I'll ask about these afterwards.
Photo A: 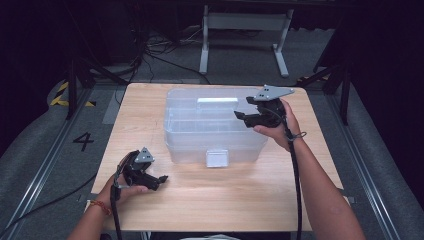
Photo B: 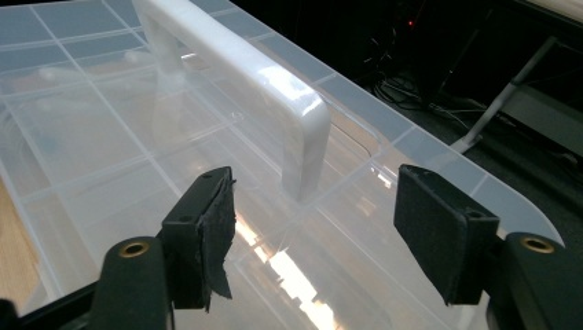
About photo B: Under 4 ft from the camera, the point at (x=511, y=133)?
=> no
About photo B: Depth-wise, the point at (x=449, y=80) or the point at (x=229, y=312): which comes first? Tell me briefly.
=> the point at (x=229, y=312)
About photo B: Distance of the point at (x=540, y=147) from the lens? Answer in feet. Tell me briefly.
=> Approximately 5.3 ft.
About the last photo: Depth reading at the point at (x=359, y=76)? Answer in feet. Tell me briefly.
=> Maybe 5.4 ft.
